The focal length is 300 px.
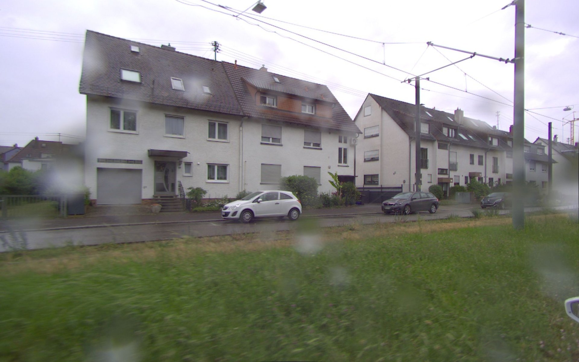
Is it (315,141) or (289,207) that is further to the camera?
(315,141)

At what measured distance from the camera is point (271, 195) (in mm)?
14293

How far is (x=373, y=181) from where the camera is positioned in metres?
35.1

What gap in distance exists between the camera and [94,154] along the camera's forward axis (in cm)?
1695

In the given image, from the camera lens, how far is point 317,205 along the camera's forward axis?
70.3 ft

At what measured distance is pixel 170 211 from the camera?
15.9 m

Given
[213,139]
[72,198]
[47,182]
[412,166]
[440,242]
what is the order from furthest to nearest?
[412,166], [213,139], [47,182], [72,198], [440,242]

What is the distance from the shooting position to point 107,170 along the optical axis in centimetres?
1759

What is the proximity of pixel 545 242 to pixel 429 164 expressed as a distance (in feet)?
95.3

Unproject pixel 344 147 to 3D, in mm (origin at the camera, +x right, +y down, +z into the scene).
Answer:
(4853, -3149, 27060)

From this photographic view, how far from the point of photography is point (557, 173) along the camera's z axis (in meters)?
56.3

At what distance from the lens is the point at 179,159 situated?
19.1m

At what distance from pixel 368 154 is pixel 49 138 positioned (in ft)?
273

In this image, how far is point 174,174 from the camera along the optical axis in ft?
63.6

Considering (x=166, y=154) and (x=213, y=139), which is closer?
(x=166, y=154)

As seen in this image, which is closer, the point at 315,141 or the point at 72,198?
the point at 72,198

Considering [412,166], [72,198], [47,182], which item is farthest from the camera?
[412,166]

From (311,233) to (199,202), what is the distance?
40.3 feet

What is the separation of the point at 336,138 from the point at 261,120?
7.28m

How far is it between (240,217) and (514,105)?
1067 cm

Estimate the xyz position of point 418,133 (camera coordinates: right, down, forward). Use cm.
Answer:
(1148, -435, 2693)

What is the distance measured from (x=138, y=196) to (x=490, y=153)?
43426mm

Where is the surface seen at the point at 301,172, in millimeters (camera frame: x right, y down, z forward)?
(767, -848, 24313)
